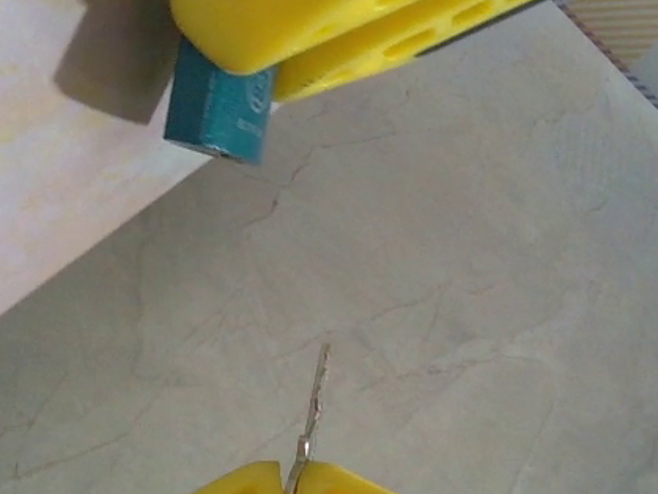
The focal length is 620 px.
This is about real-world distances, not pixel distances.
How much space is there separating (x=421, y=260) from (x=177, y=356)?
0.424 ft

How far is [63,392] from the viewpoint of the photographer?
0.540 feet

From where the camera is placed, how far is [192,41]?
0.086 meters

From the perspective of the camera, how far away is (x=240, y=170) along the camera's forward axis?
0.813 ft

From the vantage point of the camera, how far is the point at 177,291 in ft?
0.663

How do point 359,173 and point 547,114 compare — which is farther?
point 547,114

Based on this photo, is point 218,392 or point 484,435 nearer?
point 218,392

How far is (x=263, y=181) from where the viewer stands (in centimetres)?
25.2

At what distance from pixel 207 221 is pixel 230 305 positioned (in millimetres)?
35

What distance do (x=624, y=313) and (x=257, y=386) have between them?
239 millimetres

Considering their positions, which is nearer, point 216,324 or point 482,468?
point 216,324

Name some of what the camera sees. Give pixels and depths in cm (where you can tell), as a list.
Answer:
- teal box (214, 114): 8.8 cm
- key (310, 416)

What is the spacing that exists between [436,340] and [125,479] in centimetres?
14.0

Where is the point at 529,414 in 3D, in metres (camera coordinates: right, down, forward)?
(0.084, 0.071, 0.264)

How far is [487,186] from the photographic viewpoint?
34.4cm

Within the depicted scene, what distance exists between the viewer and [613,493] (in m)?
0.266

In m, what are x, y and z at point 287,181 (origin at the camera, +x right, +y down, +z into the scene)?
(-0.018, -0.027, 0.260)

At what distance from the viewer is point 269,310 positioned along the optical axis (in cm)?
21.8
